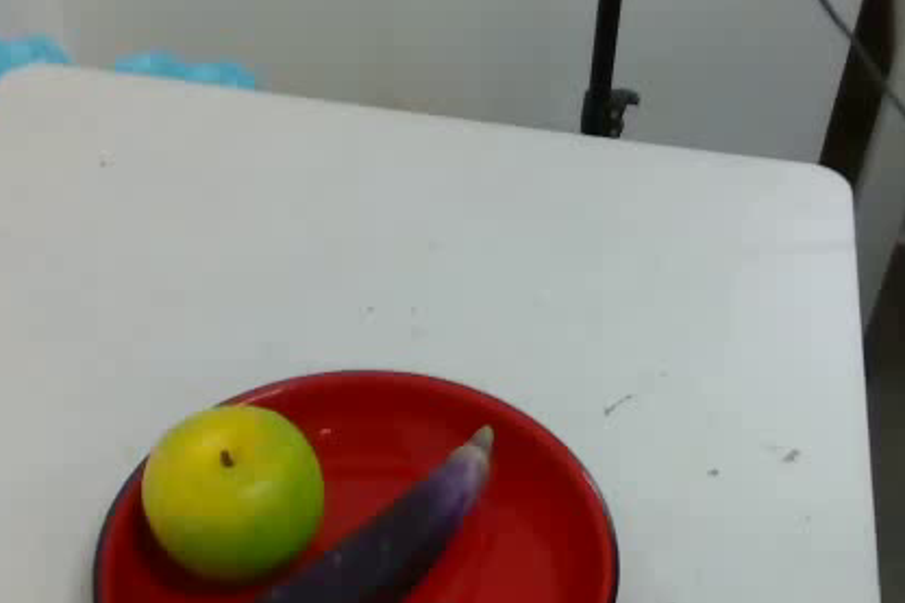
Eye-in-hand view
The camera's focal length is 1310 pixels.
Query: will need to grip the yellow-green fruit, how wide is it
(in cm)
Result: 8.3 cm
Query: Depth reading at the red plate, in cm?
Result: 65.4 cm
